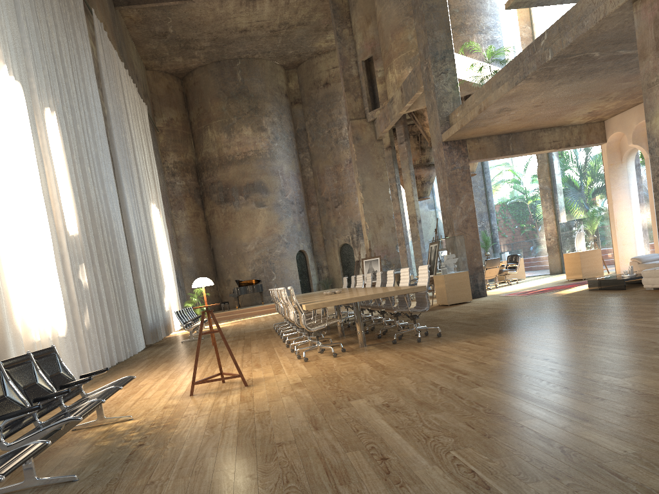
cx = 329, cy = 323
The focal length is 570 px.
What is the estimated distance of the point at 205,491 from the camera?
10.2 feet

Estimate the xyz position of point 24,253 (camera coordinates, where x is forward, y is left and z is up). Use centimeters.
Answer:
(711, 384, 89)

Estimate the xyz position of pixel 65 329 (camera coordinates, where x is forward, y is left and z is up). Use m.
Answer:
(8.15, 3.81, -0.08)

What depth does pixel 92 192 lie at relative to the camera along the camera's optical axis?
11.1m

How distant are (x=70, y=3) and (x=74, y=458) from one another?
11248 mm

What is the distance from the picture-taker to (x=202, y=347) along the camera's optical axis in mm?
12399

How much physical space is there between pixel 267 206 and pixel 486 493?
81.6 feet

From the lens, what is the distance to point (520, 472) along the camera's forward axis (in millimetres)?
2678

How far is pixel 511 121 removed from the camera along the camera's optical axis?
12.5m

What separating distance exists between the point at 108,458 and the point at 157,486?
3.37ft

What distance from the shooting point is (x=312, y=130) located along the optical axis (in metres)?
27.8

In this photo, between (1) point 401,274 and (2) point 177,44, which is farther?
(2) point 177,44

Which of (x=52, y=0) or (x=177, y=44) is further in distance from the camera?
(x=177, y=44)

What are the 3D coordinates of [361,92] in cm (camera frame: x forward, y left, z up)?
(2027, -114, 827)

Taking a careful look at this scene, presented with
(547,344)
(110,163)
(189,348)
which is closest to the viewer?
(547,344)

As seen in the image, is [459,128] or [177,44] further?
[177,44]

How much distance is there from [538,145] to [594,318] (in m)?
8.05

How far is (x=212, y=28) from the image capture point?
886 inches

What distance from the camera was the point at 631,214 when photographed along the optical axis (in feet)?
47.4

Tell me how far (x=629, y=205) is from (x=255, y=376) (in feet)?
39.2

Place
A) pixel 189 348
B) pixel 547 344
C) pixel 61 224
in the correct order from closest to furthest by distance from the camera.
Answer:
1. pixel 547 344
2. pixel 61 224
3. pixel 189 348

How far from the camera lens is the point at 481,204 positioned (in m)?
20.5

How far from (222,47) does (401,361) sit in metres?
22.4
